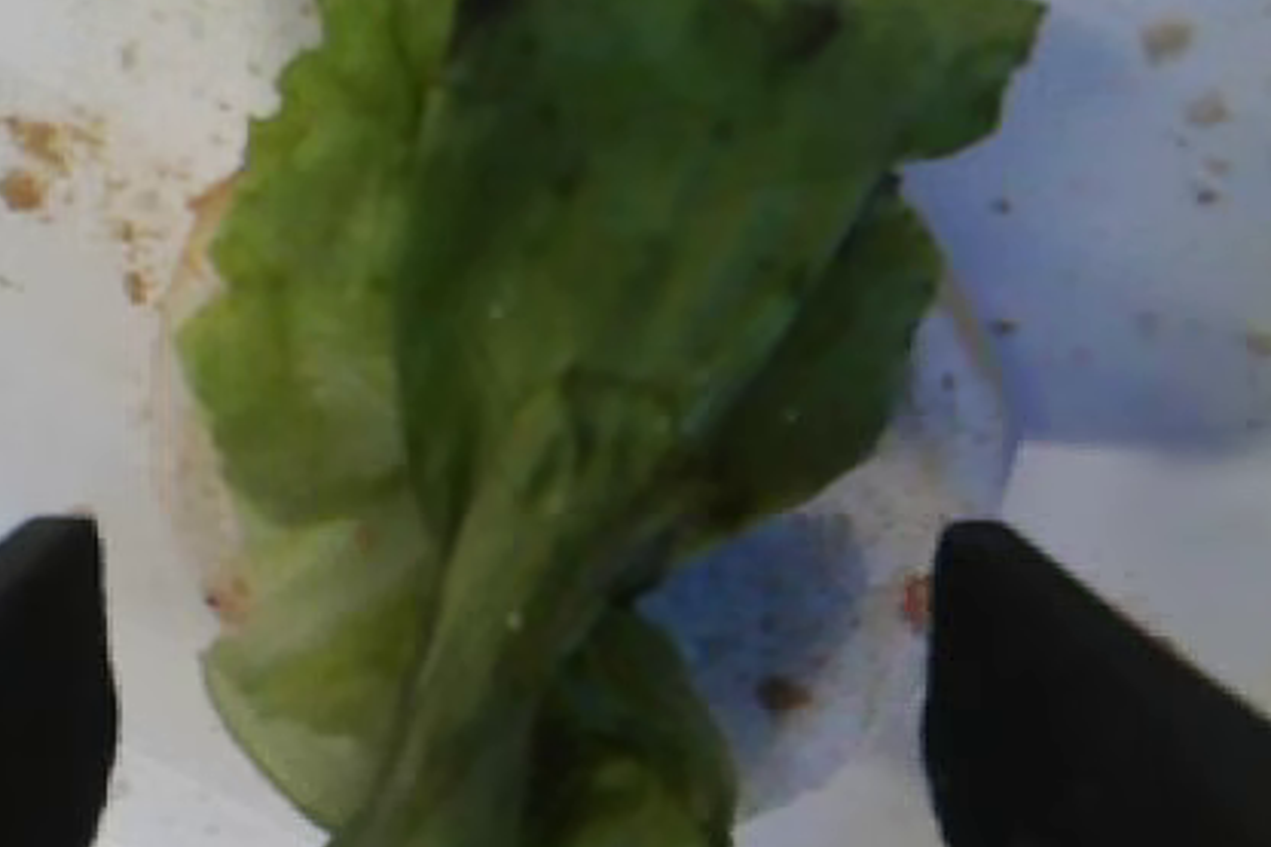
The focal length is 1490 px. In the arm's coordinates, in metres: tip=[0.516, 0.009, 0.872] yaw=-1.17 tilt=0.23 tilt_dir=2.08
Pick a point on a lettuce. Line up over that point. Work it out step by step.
Lettuce: pixel (575, 423)
Spot straight below the gripper: (519, 635)
Offset right in the picture ≈ 0.005 m
Offset up in the picture ≈ 0.021 m
Picture right, in the arm's axes = (cos(yaw), sin(yaw)) = (cos(-1.17), sin(-1.17)) = (0.390, -0.921)
Picture up, in the arm's axes = (-sin(yaw), cos(yaw)) = (0.921, 0.390)
Move = offset right * picture right + offset up * picture up = 0.005 * (0.390, -0.921) + 0.021 * (0.921, 0.390) = (0.021, 0.004) m
New position = tip + move = (0.516, 0.009) + (0.021, 0.004) = (0.537, 0.013) m
Length of the move = sqrt(0.021^2 + 0.004^2) = 0.021 m
Lined up before moving (within 0.02 m)? 0.021 >= 0.02, so no
